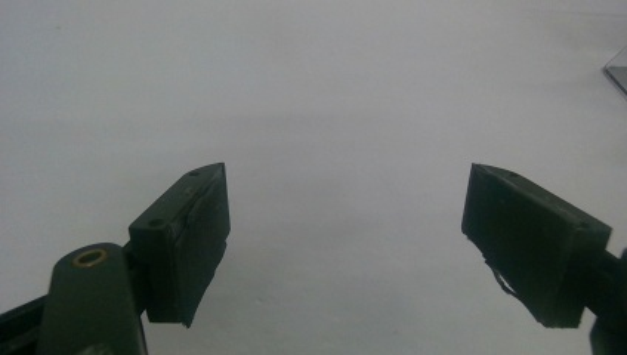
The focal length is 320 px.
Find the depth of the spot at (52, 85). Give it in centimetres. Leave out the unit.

16.0

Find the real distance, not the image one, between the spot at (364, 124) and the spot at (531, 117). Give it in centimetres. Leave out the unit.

11.3

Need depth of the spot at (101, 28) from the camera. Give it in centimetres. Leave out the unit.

18.6

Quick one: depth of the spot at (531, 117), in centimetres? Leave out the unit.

20.1

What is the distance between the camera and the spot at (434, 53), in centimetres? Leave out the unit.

22.2

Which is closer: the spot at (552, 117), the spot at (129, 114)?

spot at (129, 114)

